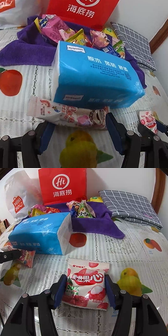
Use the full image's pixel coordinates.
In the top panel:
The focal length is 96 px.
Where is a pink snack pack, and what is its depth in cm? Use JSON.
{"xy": [67, 113], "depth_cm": 10.2}
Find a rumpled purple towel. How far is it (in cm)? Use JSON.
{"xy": [26, 51], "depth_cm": 13.2}
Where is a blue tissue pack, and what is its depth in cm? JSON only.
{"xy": [95, 74], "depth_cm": 11.0}
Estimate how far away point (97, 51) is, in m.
0.149
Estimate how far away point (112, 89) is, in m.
0.116
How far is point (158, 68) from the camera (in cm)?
51.8
